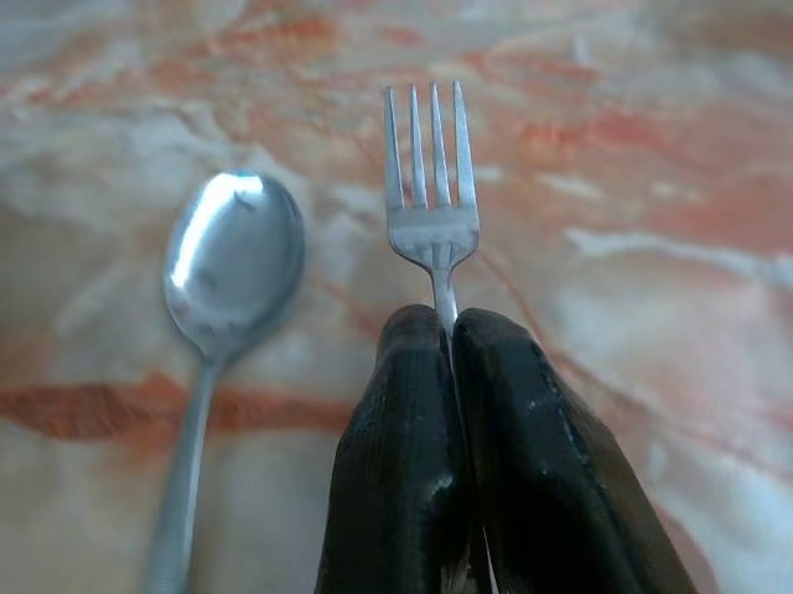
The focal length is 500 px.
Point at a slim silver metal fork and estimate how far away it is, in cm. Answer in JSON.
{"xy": [436, 235], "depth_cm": 13.2}
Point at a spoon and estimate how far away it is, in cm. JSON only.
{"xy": [236, 256], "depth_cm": 13.5}
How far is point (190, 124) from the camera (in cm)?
20.1
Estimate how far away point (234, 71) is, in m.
0.229
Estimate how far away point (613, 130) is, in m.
0.187
